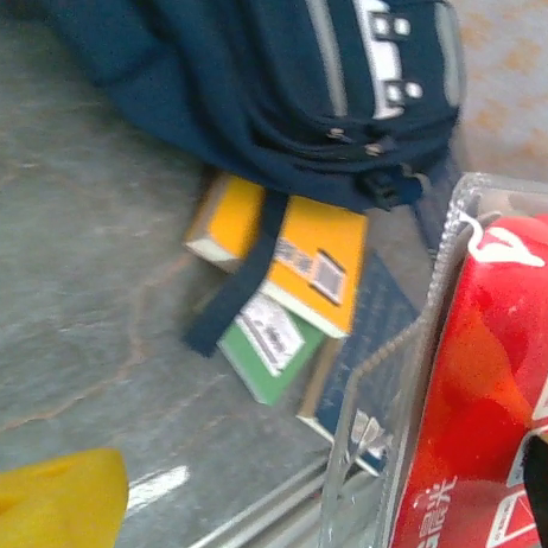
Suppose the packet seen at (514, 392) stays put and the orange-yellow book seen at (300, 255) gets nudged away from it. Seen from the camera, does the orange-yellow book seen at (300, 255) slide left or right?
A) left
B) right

A

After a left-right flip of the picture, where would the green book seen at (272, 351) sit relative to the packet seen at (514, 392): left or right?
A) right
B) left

A

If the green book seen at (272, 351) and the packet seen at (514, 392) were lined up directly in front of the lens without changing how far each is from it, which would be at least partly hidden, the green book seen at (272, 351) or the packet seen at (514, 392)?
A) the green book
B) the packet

A

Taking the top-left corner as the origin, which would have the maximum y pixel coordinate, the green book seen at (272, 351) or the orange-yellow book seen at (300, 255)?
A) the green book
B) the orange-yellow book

A

